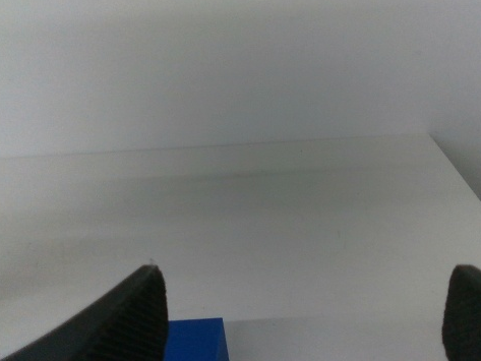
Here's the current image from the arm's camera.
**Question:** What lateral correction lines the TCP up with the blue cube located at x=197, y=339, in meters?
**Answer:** About 0.056 meters left, I think.

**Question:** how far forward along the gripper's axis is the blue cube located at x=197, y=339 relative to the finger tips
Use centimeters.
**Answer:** Still 12.5 centimeters.

